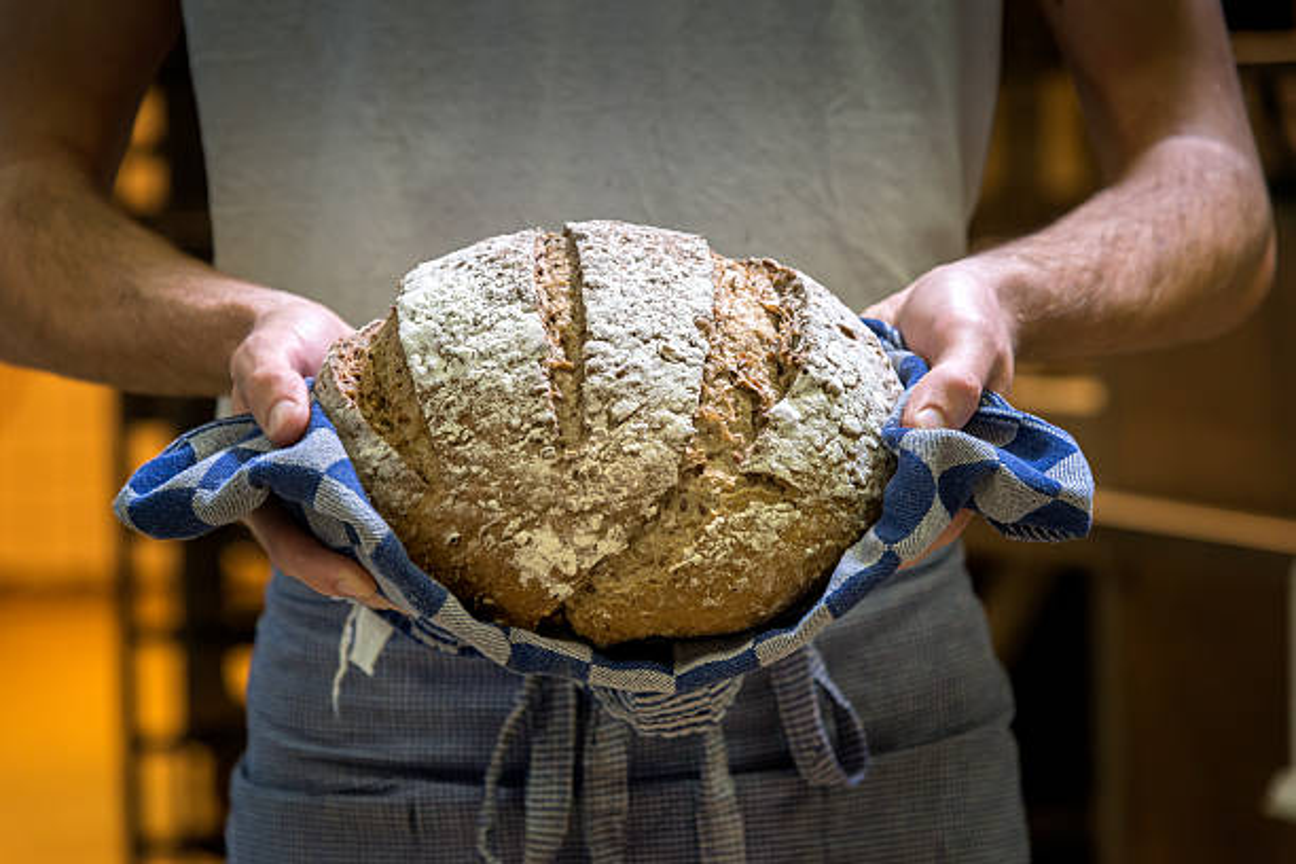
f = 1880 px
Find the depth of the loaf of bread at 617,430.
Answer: roughly 84.0 centimeters
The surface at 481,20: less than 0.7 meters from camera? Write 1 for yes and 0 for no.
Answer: 0
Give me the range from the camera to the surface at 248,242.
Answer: roughly 106.5 centimeters
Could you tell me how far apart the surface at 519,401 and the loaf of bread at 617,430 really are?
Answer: roughly 4.6 centimeters
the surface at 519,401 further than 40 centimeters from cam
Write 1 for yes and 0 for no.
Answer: 1
